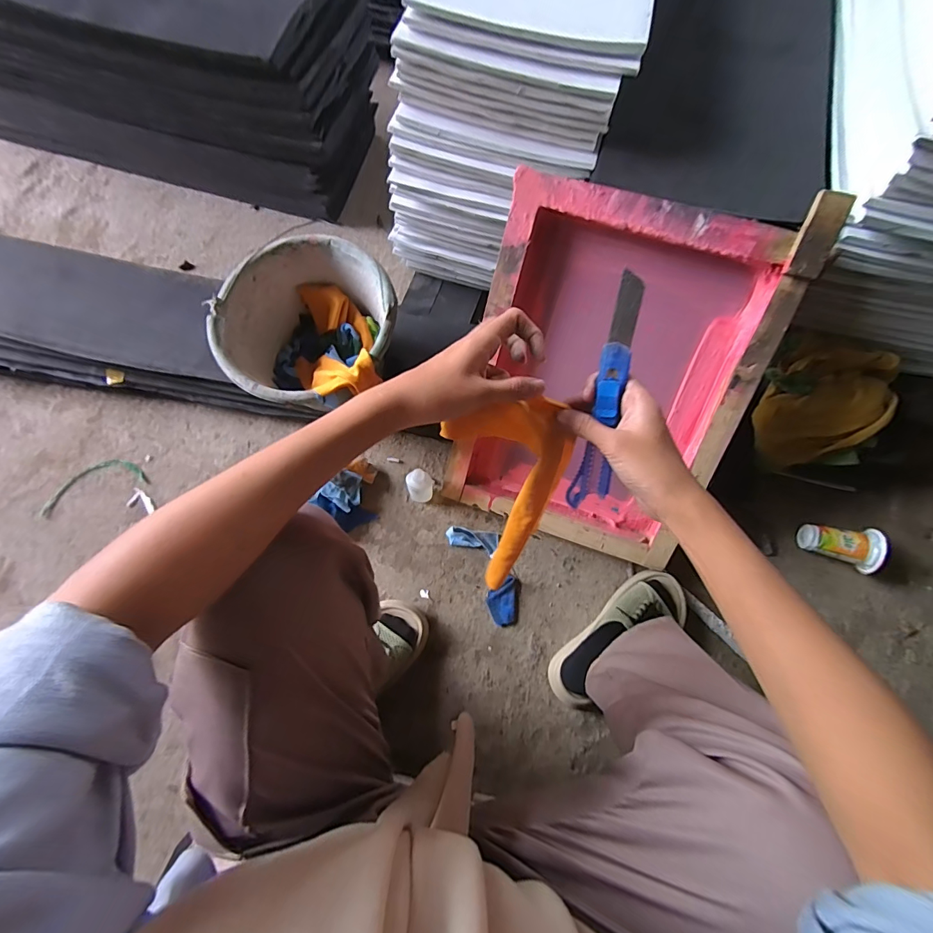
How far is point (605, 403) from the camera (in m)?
0.324
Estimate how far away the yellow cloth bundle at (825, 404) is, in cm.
68.0
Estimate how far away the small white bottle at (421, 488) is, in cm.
69.8
